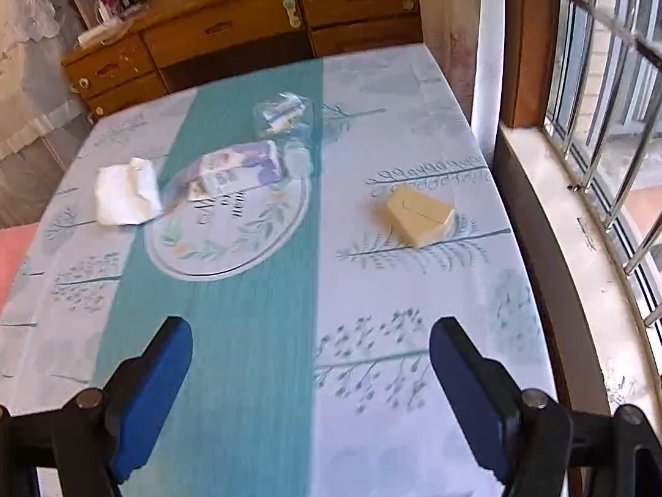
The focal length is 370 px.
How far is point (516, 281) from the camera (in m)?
0.277
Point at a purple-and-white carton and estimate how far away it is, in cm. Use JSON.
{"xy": [237, 168], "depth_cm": 40.2}
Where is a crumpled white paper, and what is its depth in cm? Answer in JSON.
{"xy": [125, 191], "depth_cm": 40.6}
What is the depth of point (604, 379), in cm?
45.4
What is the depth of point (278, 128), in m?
0.440
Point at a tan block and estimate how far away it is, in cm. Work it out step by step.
Location: (418, 216)
Edges: (385, 204), (446, 233)
Size in pixels = sqrt((446 - 385)^2 + (233 - 204)^2) = 68 px
Real size: about 6.0 cm
Depth = focal length * real size / size in pixels = 370 * 6.0 / 68 = 32.6 cm
